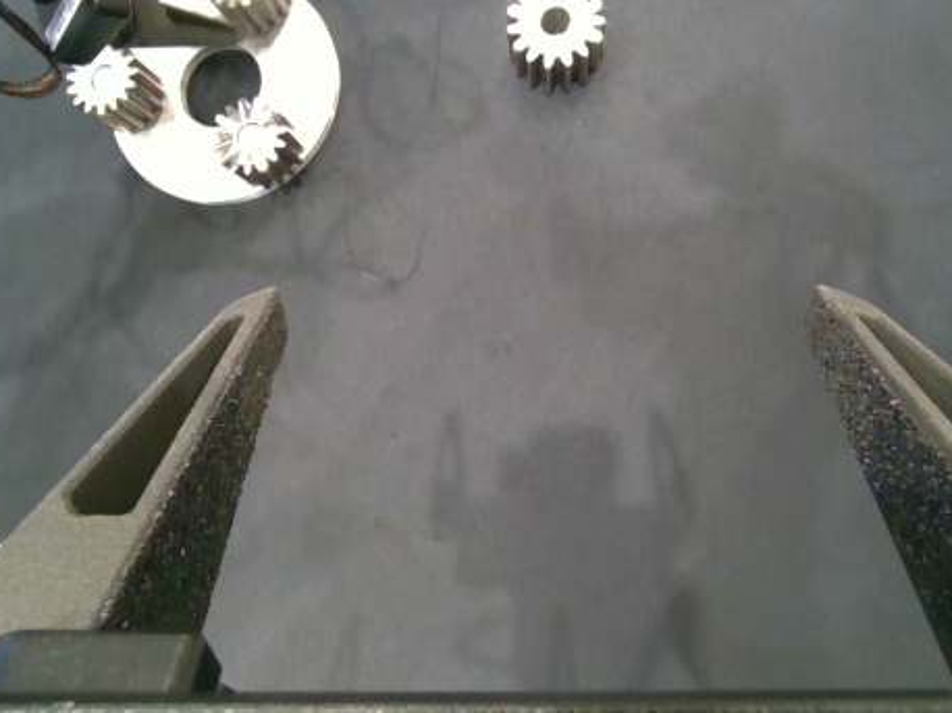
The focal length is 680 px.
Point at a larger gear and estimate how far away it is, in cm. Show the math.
Location: (553, 30)
Edge pixels: (508, 34), (603, 34)
Size in pixels = 603 - 508 = 95 px
Real size ≈ 4.8 cm
Distance from the camera = focal length × real size / size in pixels = 680 × 4.8 / 95 = 34.4 cm
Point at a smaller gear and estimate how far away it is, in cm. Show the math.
Location: (115, 90)
Edge pixels: (100, 118), (135, 59)
Size in pixels = √((135 - 100)² + (118 - 59)²) = 69 px
Real size ≈ 3.8 cm
Distance from the camera = focal length × real size / size in pixels = 680 × 3.8 / 69 = 37.4 cm
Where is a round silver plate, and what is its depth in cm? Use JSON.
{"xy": [171, 154], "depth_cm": 38.3}
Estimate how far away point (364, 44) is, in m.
0.386
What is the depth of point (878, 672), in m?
0.323
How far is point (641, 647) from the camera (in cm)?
33.6
